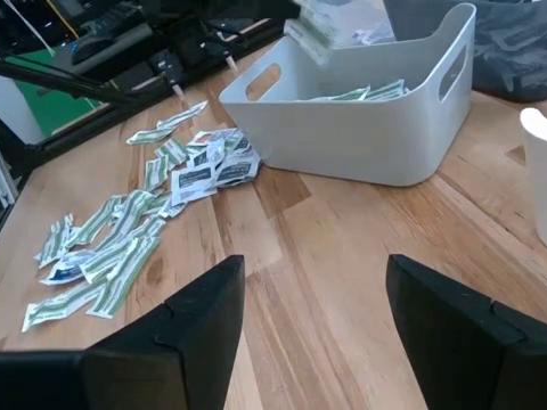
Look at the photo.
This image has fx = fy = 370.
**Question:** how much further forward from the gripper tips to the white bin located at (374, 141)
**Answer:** 6.4 inches.

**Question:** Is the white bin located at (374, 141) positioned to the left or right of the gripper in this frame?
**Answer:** Right.

